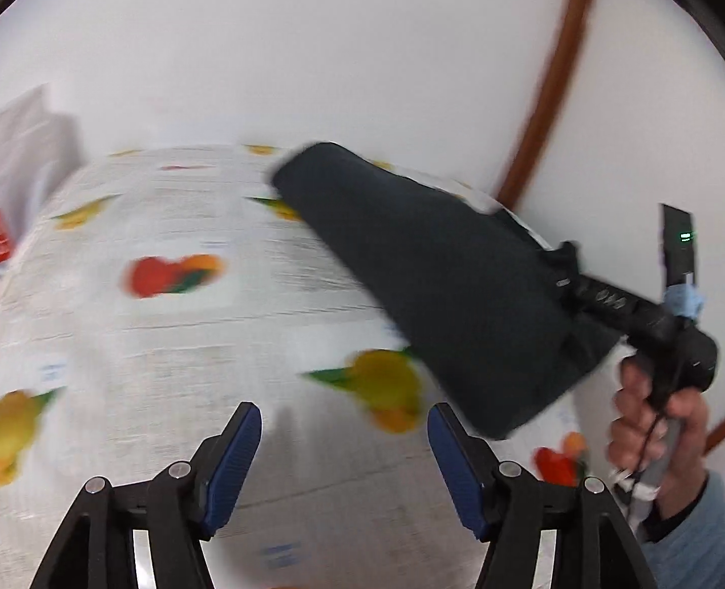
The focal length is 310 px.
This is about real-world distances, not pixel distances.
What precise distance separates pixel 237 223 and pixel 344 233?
10.4 centimetres

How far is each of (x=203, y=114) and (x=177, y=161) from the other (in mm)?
124

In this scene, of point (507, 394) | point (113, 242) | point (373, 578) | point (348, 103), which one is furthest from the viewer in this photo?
point (348, 103)

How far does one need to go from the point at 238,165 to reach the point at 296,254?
237mm

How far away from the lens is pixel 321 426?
0.146 m

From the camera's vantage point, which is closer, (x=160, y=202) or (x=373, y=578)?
(x=373, y=578)

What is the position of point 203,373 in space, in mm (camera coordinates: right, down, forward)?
(-86, 41, 149)

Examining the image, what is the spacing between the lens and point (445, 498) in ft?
0.431

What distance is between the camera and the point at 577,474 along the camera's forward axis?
0.522 feet

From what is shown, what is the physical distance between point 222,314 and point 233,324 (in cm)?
1.2

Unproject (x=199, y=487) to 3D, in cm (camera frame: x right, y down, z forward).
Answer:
(-4.0, 4.7, 5.9)

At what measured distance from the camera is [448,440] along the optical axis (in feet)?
0.292

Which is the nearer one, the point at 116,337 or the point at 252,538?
the point at 252,538

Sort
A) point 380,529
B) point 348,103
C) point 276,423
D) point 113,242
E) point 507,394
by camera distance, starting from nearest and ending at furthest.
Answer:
point 380,529 → point 276,423 → point 507,394 → point 113,242 → point 348,103

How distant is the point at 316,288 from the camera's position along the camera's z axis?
0.232 metres

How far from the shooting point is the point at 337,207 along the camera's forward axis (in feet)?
0.873

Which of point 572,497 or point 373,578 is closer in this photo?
point 572,497

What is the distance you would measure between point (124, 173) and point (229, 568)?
1.466 feet

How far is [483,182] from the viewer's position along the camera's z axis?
2.566 ft

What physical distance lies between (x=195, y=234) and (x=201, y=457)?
0.224m

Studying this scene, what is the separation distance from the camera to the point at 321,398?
16.0 cm

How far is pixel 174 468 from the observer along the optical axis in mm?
63

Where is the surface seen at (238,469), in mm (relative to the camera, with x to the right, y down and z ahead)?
(-37, 52, 78)
